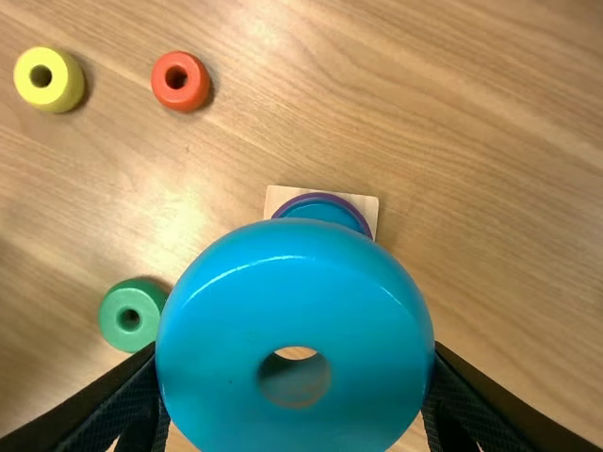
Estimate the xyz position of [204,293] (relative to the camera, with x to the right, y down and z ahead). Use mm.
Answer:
(-17, 13, 71)

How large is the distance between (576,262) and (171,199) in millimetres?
324

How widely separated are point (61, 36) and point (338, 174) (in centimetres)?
24.9

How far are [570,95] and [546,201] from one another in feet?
0.268

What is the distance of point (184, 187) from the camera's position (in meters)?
0.293

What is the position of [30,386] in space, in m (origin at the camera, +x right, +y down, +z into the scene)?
(-0.226, 0.136, 0.309)

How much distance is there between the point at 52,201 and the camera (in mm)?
299

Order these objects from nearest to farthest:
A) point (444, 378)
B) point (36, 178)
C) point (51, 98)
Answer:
point (444, 378)
point (51, 98)
point (36, 178)

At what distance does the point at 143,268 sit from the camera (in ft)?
0.980

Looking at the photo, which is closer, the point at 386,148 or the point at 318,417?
the point at 318,417

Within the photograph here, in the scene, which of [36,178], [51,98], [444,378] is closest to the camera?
[444,378]

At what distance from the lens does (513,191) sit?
28.2cm

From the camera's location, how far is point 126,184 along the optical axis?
29.5 centimetres

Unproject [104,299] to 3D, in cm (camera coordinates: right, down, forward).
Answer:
(-14.8, 5.6, 28.2)

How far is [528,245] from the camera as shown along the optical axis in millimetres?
284

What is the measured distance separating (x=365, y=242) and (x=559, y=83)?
0.967 feet

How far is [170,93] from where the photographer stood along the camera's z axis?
0.885ft

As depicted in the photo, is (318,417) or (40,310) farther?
(40,310)

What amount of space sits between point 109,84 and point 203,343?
0.289 meters

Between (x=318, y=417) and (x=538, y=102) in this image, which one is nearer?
(x=318, y=417)

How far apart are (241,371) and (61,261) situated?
29.1cm

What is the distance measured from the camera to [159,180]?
0.294 m

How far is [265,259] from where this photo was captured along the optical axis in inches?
2.71
